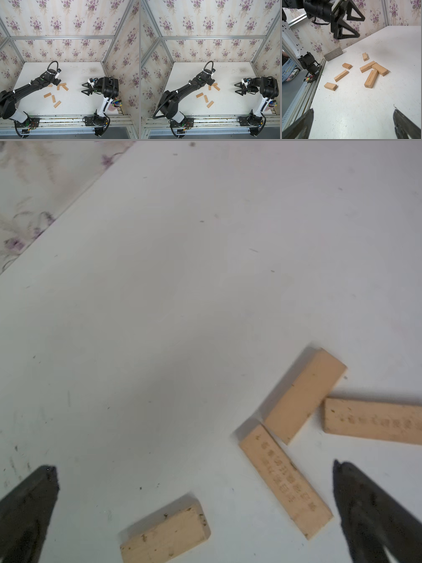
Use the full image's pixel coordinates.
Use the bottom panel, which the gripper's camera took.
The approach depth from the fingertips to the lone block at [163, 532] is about 6.8 cm.
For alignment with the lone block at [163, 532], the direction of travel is left.
